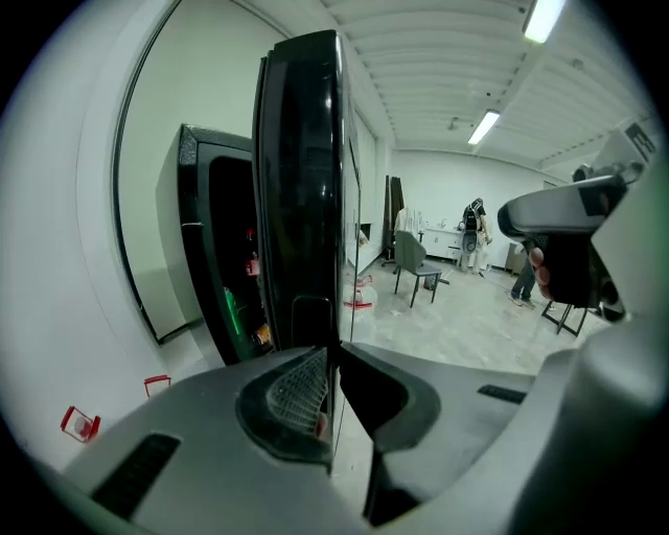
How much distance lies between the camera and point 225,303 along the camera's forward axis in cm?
18.3

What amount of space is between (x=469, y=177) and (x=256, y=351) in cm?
491.6

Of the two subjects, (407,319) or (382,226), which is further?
(382,226)

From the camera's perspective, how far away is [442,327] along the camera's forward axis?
4.529 feet

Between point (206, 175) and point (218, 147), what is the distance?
1.45 inches

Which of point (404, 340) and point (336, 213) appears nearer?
point (336, 213)

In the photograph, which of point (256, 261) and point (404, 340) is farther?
point (404, 340)

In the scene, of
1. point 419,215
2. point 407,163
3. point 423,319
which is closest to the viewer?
point 423,319

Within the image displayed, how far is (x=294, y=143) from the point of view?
78mm

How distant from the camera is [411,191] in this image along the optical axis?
3.472 metres

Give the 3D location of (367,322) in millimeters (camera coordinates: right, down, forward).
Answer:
(189, 308, 843)

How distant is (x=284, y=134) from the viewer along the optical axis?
7.6 centimetres

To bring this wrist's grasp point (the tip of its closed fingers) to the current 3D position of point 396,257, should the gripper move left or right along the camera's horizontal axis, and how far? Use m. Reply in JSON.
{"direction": "right", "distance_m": 0.739}

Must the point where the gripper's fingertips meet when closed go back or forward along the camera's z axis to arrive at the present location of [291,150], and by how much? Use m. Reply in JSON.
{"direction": "back", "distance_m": 0.031}

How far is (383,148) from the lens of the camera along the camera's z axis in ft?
9.048

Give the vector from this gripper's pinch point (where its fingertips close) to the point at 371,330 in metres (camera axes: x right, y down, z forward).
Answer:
(0.212, 0.315, 0.754)

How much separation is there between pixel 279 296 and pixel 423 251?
5.214 feet

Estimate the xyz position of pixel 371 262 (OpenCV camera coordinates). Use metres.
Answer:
(0.750, -0.088, 3.063)

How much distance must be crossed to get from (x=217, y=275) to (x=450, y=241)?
14.326ft

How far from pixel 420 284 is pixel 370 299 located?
1601 millimetres

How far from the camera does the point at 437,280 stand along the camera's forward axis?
1694 mm

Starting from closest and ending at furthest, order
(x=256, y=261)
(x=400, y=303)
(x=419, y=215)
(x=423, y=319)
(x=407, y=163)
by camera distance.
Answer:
(x=256, y=261)
(x=423, y=319)
(x=400, y=303)
(x=419, y=215)
(x=407, y=163)

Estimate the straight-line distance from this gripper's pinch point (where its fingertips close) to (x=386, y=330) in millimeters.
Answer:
1467

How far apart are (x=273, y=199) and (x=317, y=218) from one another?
0.031 metres

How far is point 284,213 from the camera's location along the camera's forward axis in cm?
9.1

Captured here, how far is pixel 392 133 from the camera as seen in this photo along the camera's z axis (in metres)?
2.834

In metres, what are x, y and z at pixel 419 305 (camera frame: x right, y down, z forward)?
(1.052, 0.471, 1.765)
